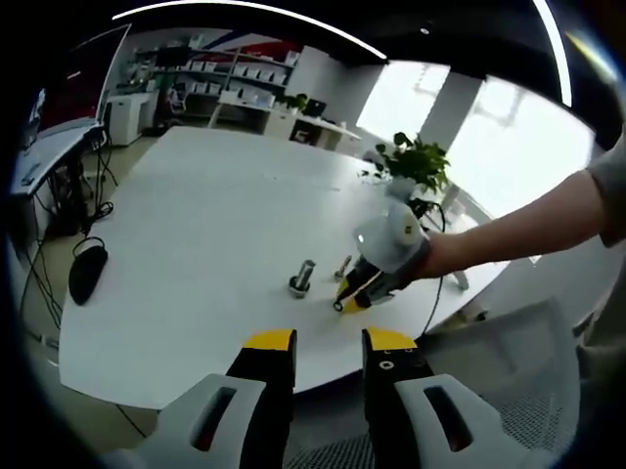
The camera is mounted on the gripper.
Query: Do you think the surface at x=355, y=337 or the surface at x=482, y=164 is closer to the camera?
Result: The surface at x=355, y=337 is nearer the lens.
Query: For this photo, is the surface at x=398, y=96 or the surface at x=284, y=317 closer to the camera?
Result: That's the surface at x=284, y=317.
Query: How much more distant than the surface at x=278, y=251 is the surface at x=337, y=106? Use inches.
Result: That's about 171.3 inches.
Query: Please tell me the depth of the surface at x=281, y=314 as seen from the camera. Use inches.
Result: The surface at x=281, y=314 sits about 11.6 inches away.
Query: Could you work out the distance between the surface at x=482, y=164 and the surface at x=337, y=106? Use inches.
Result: Best guess: 160.3 inches.
